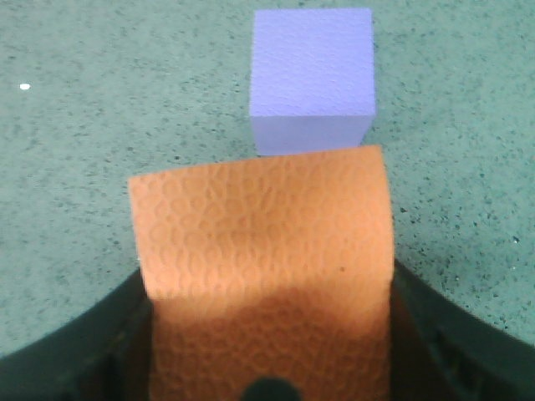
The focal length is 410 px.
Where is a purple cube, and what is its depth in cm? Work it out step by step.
Location: (313, 88)
Opposite edges: (251, 82), (373, 80)
Size in pixels = sqrt((373 - 251)**2 + (82 - 80)**2) = 122 px
True size ~ 5.9 cm
Depth = focal length * true size / size in pixels = 410 * 5.9 / 122 = 19.8 cm
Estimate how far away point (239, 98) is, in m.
0.265
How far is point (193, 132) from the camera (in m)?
0.260
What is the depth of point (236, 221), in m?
0.093
